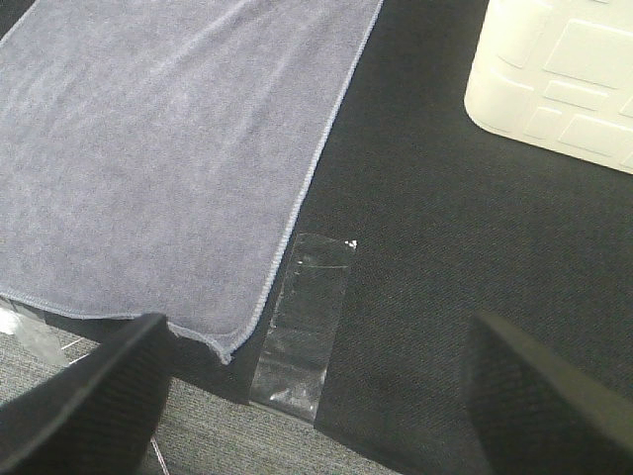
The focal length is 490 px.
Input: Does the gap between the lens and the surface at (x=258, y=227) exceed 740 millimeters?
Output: no
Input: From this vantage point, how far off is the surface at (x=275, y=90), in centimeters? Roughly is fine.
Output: Maybe 43 centimeters.
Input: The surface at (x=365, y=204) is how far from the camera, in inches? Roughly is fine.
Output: It's about 15 inches away.
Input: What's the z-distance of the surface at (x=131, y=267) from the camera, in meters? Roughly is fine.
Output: Looks like 0.36 meters.
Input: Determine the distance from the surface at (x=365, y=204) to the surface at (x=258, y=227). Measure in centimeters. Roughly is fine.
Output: My estimate is 8 centimeters.
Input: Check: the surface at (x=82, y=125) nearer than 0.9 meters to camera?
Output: yes
